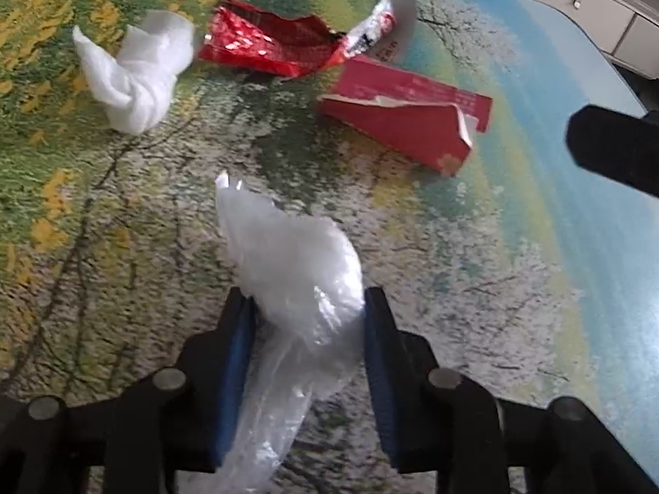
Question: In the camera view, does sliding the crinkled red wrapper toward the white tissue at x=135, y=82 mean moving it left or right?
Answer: left

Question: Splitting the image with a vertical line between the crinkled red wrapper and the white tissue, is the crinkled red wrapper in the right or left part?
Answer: right

